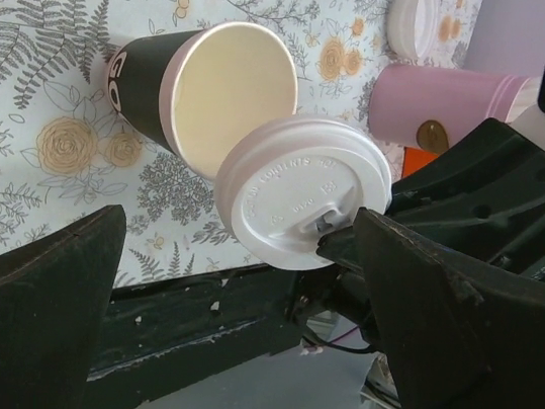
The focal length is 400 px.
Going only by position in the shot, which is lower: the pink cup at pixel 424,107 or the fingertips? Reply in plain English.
The fingertips are lower in the shot.
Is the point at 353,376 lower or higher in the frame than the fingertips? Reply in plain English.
The point at 353,376 is lower in the frame.
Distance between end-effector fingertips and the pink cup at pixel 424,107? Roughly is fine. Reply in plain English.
approx 38 cm
